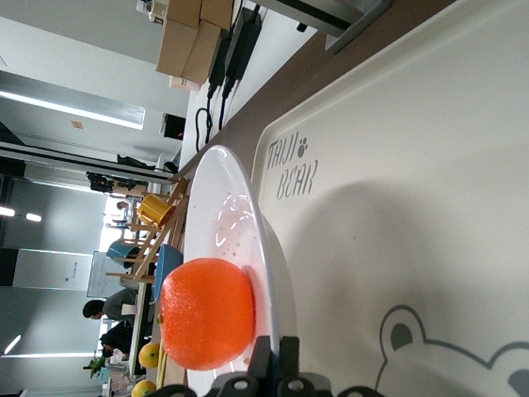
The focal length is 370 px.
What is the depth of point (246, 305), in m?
0.219
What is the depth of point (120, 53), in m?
2.373
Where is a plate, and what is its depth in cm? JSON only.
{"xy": [224, 223], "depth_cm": 27.4}
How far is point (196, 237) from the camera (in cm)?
30.6
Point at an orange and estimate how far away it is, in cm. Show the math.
Position in the image: (208, 322)
Endpoints: (207, 258), (207, 369)
Size in the image = 369 − 258 = 111 px
Real size ≈ 6.5 cm
Depth = focal length × real size / size in the image = 370 × 6.5 / 111 = 21.7 cm
